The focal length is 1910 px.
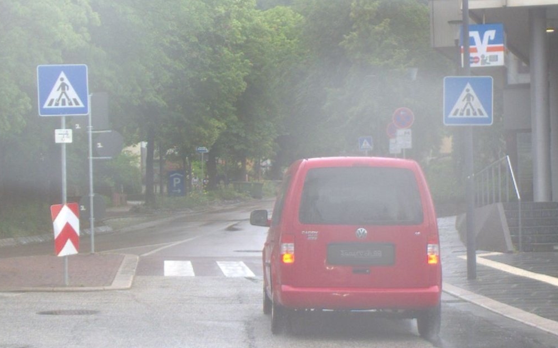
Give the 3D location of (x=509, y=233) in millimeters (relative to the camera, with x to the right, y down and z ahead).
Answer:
(4426, 1131, 36923)

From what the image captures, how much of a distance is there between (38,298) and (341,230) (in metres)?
7.76

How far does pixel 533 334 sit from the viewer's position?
786 inches

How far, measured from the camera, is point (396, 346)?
60.8 feet

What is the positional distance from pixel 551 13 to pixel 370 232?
101 feet

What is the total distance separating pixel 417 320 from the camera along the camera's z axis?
1925 cm

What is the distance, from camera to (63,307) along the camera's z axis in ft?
78.7

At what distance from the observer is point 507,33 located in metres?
47.0

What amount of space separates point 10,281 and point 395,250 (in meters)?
11.8

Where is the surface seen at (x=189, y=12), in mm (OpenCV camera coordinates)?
(-2474, -4411, 52468)

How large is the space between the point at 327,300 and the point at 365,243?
67 centimetres

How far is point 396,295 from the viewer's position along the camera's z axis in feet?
60.7

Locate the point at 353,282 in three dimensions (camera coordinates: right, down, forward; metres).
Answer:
(0.72, 1.04, 18.57)

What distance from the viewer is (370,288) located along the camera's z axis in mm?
18578

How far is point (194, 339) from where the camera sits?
1881 centimetres

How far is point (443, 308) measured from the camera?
61.1 feet

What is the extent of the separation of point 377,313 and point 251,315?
3962 millimetres
